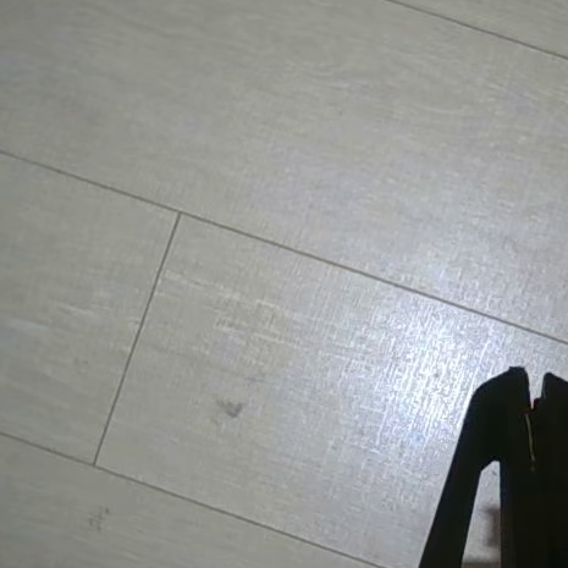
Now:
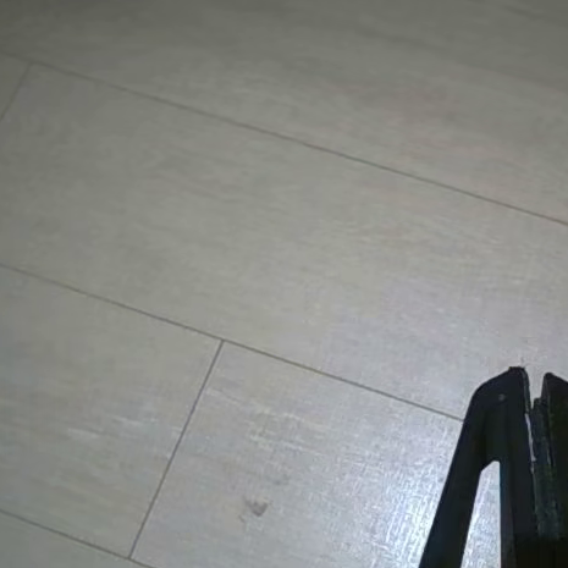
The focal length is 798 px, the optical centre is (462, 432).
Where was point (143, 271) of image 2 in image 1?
[80, 128]
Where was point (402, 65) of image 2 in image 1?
out of view
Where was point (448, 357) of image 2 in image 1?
[443, 231]
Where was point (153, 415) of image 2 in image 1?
[106, 304]
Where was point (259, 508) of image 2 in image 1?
[234, 409]
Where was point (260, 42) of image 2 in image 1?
out of view
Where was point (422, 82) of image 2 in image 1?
out of view
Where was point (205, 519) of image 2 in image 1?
[175, 422]
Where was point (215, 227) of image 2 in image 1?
[161, 71]
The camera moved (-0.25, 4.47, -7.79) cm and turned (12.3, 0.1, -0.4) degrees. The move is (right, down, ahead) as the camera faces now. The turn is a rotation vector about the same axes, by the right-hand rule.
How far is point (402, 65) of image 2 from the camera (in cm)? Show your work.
Match in image 1: out of view, so can't triangulate
Estimated depth ≈ 74.3 cm
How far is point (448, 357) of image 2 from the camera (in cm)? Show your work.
Match in image 1: (443, 231)
Lens distortion: small
With the camera's turn undone = (443, 231) rotated by (-12.3, -0.1, 0.4) degrees = (443, 406)
Shift in y = 406 - 357 = 49 px
Pixels from centre = 406 - 432 = -26 px
Depth = (focal length * move down - pixels from centre * move ahead) / shift = (798 * 4.47 - (-26) * (-7.79)) / 49 = (3567.06 - 202.54) / 49 = 3364.52 / 49 = 68.7 cm
